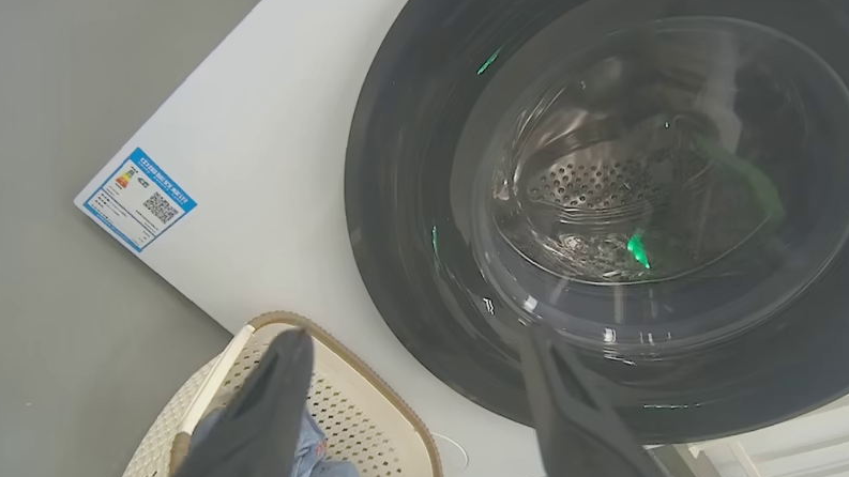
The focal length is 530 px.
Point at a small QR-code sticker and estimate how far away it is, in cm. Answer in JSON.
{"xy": [138, 201], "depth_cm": 47.5}
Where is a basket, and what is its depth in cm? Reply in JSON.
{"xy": [376, 431], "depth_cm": 59.4}
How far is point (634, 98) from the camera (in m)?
0.400
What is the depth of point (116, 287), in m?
0.513
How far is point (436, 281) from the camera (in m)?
0.451
